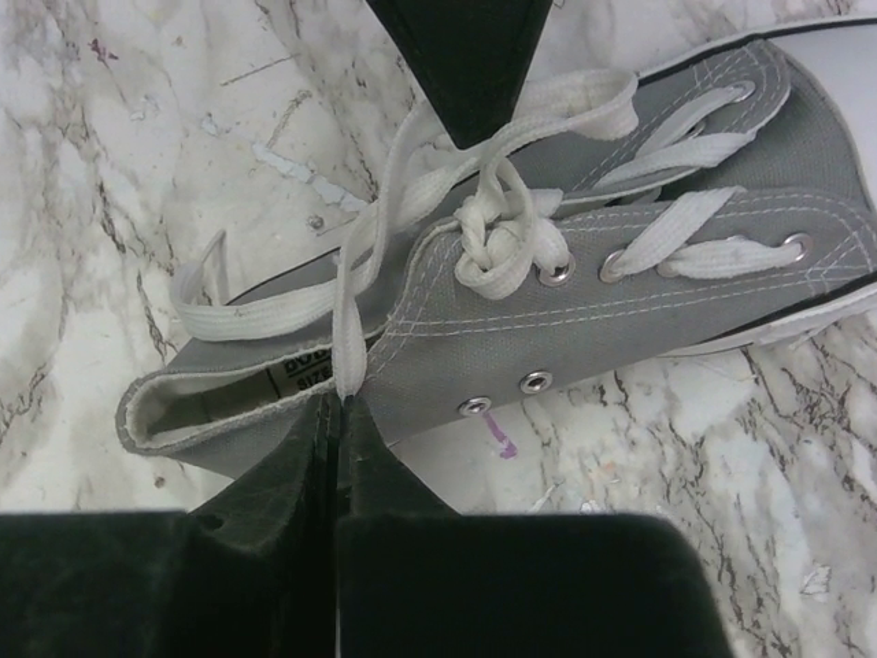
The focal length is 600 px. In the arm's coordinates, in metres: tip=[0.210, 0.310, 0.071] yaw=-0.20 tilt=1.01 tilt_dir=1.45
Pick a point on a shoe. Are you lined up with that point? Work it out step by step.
Shoe: pixel (705, 211)
Spot straight below the gripper: (371, 409)
Gap right in the image ≈ 0.089 m
Gap up in the image ≈ 0.046 m
Image right, in the arm's axes = (cos(yaw), sin(yaw)) = (cos(-0.20), sin(-0.20)) = (0.980, -0.199)
Image up, in the arm's axes = (-sin(yaw), cos(yaw)) = (0.199, 0.980)
Move = gap right × image right + gap up × image up = 0.089 × (0.980, -0.199) + 0.046 × (0.199, 0.980) = (0.096, 0.027) m
New position = tip + move = (0.210, 0.310) + (0.096, 0.027) = (0.306, 0.337) m
Length of the move = √(0.096² + 0.027²) = 0.100 m
Lined up (within 0.02 m)? 0.100 ≥ 0.02, so no
